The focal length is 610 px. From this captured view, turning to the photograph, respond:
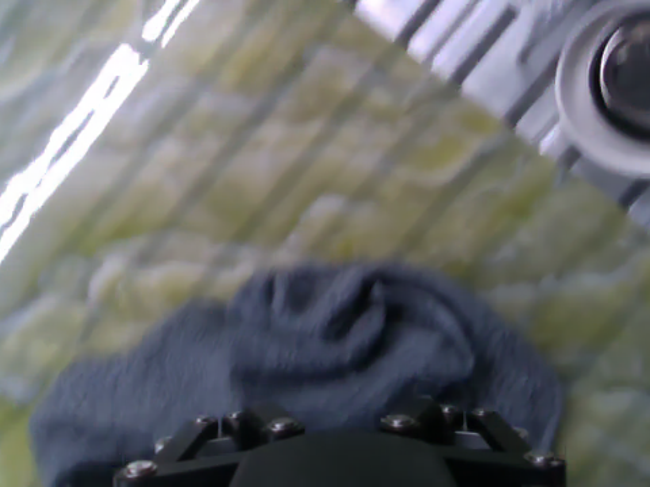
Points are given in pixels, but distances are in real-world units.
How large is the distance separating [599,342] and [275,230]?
0.651 ft

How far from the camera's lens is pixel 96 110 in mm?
382

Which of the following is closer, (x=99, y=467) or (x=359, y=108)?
(x=99, y=467)

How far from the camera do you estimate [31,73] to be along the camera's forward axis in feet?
1.272

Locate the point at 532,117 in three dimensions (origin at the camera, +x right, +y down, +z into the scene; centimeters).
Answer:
(12.0, -7.3, 34.8)

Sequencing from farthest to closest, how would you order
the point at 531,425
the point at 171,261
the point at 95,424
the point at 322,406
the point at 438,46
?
the point at 171,261 → the point at 438,46 → the point at 531,425 → the point at 95,424 → the point at 322,406

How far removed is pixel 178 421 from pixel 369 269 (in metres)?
0.112

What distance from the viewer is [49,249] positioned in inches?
15.27

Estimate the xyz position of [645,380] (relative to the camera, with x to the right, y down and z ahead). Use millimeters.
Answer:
(181, 78, 341)

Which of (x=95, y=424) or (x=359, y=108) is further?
(x=359, y=108)

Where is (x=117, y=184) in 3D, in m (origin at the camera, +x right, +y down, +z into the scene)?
(-0.127, -0.036, 0.381)

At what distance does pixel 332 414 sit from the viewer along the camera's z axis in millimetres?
277

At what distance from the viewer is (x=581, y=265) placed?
345 mm

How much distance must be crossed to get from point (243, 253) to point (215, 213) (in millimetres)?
30

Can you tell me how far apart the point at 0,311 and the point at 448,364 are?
0.280m

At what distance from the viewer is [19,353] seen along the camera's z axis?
39.1cm

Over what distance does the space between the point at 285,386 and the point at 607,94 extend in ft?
0.759

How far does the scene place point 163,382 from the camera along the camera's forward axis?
28.0 centimetres

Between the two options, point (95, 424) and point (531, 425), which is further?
point (531, 425)

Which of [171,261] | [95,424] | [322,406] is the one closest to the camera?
[322,406]

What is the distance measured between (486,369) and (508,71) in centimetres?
17.1

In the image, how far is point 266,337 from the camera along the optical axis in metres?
0.279

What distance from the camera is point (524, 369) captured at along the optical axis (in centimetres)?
32.2
